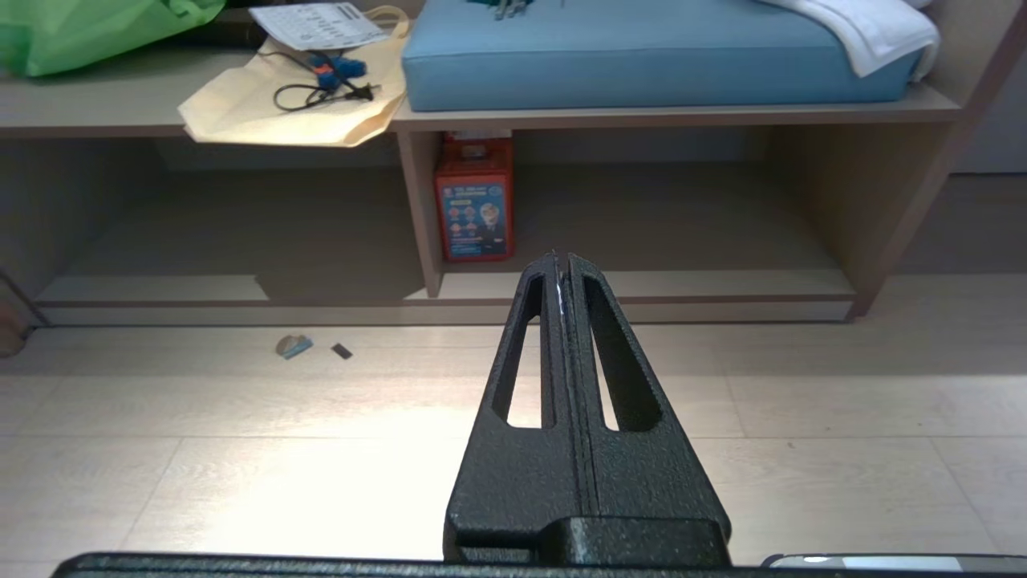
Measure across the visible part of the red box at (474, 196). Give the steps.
True size ≈ 19.7 cm
Opposite edges: (474, 158), (475, 260)
Size in pixels = √((475 − 474)² + (260 − 158)²) = 102 px
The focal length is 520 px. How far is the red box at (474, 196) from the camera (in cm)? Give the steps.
Distance from the camera = focal length × true size ÷ size in pixels = 520 × 19.7 ÷ 102 = 100.4 cm
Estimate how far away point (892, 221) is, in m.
0.861
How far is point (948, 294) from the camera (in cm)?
104.7
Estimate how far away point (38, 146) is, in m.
0.990
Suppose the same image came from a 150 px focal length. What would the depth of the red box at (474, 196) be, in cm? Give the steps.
Distance from the camera = focal length × true size ÷ size in pixels = 150 × 19.7 ÷ 102 = 29.0 cm
